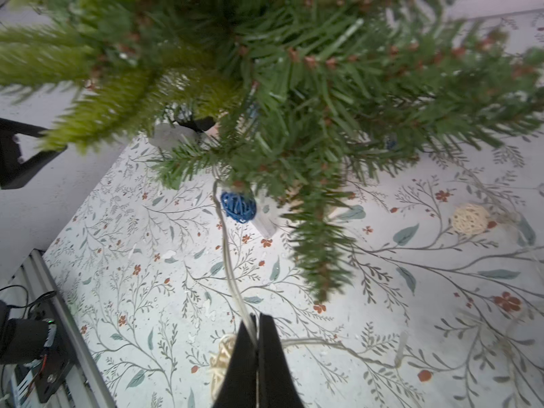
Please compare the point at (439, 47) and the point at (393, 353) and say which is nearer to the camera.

the point at (439, 47)

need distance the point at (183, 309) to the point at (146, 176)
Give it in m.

That's roughly 0.338 metres.

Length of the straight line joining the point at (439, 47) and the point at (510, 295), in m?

I'd say 0.230 metres.

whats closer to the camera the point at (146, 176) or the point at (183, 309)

The point at (183, 309) is closer to the camera.

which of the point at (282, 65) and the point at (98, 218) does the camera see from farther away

The more distant is the point at (98, 218).

